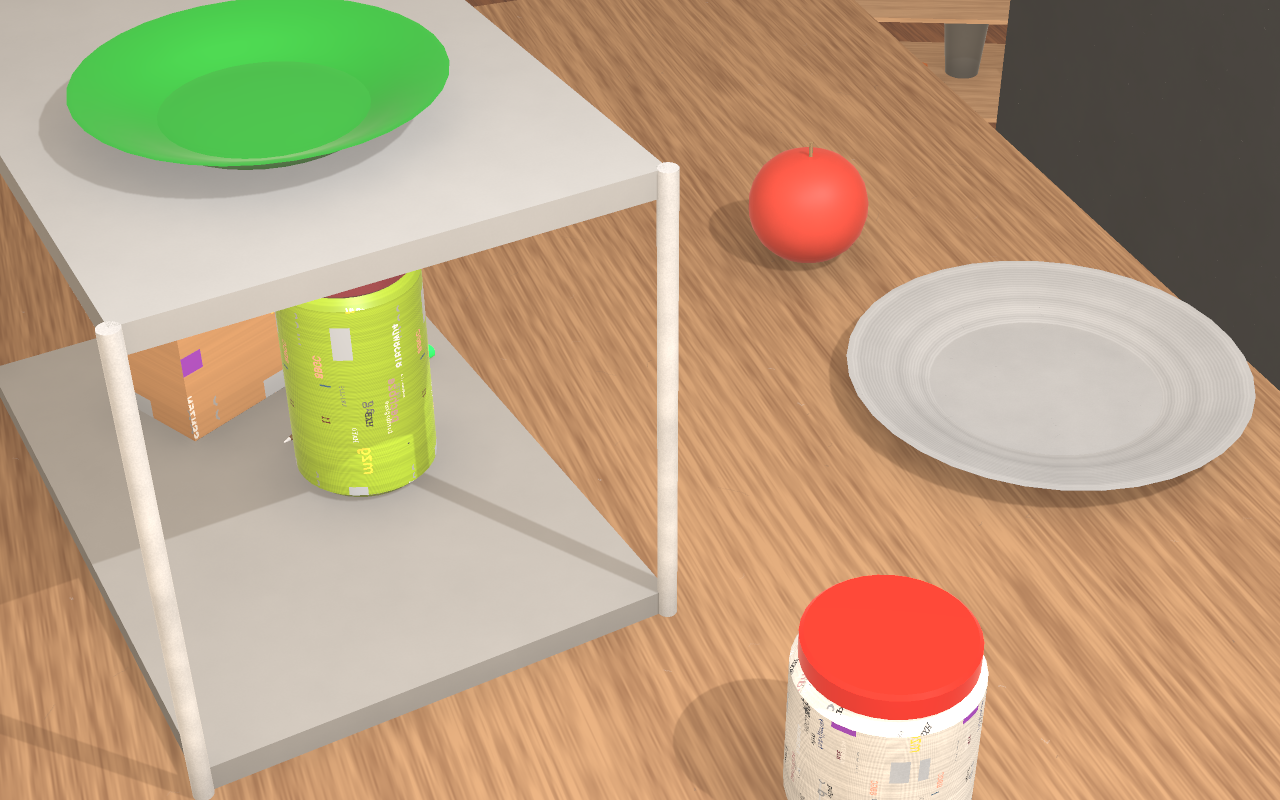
Find the distance between the plate at [1051, 375] and the jar at [360, 387]. In inches, please. -> Approximately 17.0 in.
which one is more distant the jar at [360, 387] or the plate at [1051, 375] -> Farther: the plate
which is nearer, the spot at [371, 45] or the spot at [951, 256] -> Closer: the spot at [371, 45]
The spot at [128, 558] is how far from the camera (inches)? -> Roughly 39.9 in.
Quick check: how far is the spot at [342, 703] from the spot at [128, 558] (inches)? -> Just about 6.6 in.
Between the spot at [882, 641] and the spot at [951, 256], what's the distance (inches)? -> They're about 19.9 in apart.
